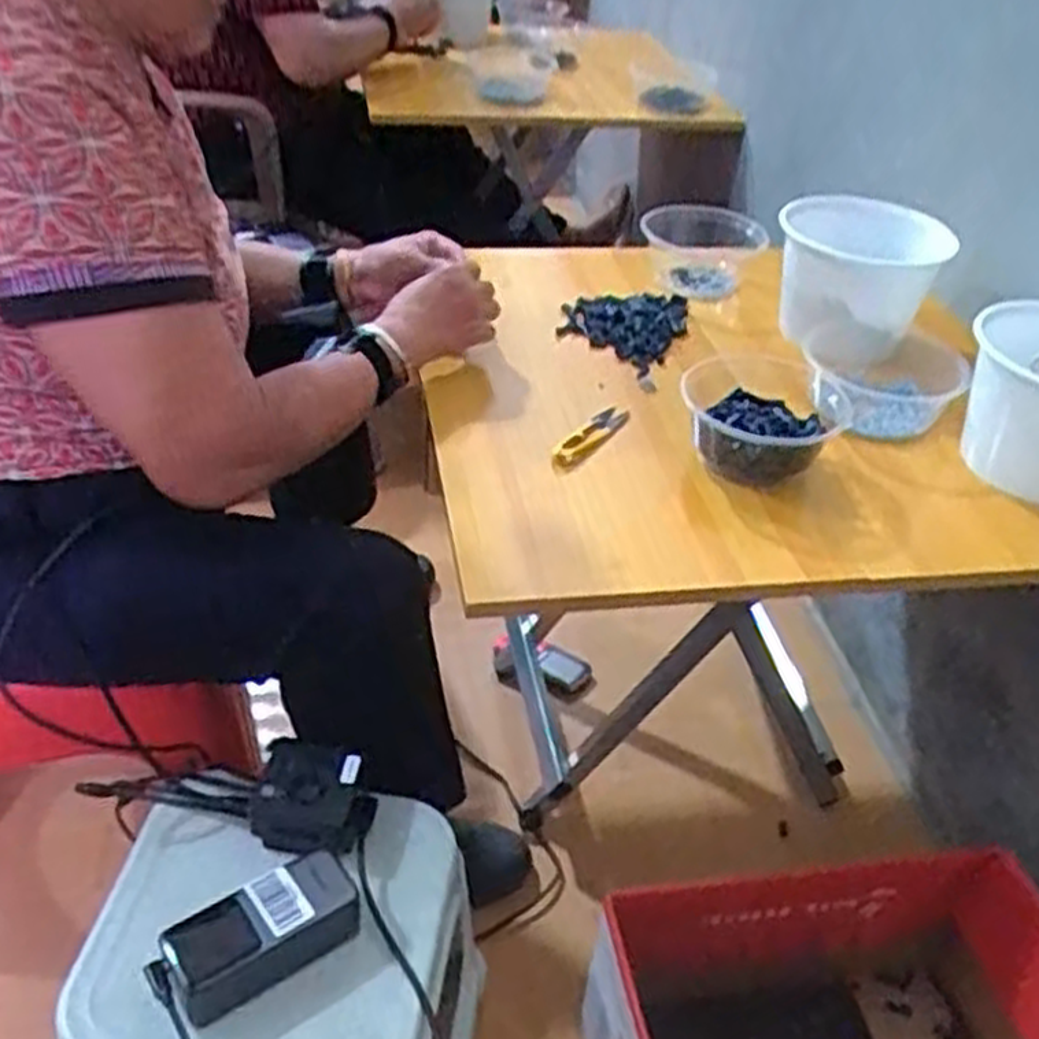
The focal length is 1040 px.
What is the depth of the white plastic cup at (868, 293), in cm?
98.0
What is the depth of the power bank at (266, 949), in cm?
74.0
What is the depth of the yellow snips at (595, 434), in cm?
90.2
